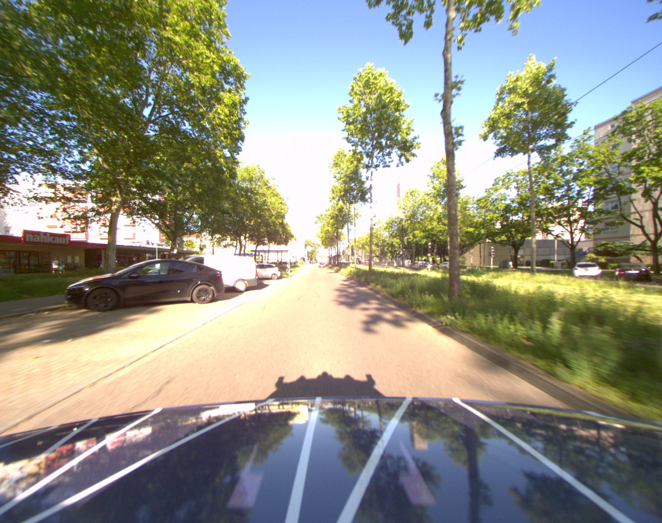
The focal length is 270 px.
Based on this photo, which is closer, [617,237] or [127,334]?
[127,334]

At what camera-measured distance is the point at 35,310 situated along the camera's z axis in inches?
307

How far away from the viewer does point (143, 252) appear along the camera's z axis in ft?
151

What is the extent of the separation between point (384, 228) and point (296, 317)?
2059 inches

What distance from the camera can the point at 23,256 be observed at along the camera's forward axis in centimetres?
2828

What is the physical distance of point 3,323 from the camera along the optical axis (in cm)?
634

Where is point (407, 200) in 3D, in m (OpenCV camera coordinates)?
(12.56, -10.16, 45.25)

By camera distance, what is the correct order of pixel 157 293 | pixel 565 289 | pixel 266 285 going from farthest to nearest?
pixel 266 285, pixel 565 289, pixel 157 293

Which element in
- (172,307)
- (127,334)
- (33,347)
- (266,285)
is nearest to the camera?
(33,347)

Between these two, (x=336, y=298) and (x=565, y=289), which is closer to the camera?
(x=336, y=298)

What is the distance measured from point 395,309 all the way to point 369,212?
12.0 m

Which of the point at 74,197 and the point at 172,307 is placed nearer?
the point at 172,307

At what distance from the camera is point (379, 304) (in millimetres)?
10243

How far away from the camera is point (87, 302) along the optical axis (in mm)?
7407

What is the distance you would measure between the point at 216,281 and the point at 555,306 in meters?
10.2

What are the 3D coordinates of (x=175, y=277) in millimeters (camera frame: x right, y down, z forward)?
(-5390, 569, 8982)

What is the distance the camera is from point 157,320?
7.52 meters

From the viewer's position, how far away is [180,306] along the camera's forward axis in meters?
9.61

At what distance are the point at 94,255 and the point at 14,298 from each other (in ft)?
115

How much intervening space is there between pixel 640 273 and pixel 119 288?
31.5 metres

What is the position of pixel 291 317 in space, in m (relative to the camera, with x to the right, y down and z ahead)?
(-1.24, 1.70, 8.05)

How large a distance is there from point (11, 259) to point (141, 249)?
690 inches

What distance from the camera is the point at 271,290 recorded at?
15.9 meters
